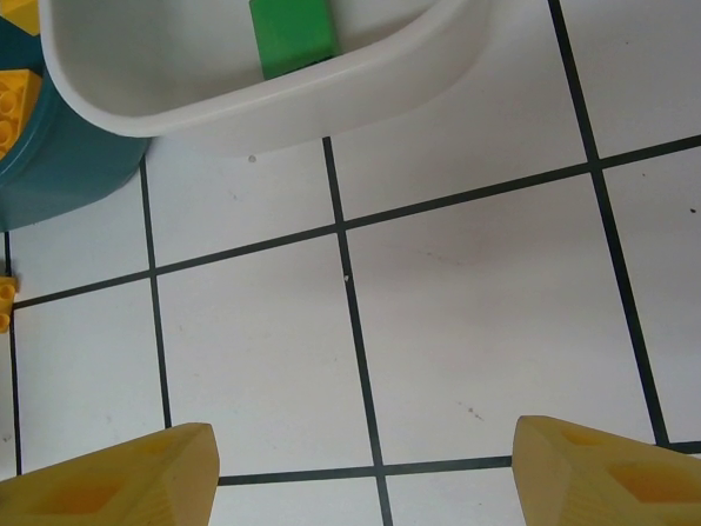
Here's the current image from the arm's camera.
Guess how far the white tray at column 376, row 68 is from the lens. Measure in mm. About 132 mm
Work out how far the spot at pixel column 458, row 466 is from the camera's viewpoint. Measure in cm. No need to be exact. About 17 cm
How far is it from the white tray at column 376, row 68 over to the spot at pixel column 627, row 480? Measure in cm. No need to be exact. About 11 cm
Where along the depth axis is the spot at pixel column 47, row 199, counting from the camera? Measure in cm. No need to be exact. About 21 cm
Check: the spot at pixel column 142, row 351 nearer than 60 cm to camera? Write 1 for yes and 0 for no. 1
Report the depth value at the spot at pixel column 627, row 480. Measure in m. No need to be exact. About 0.07 m
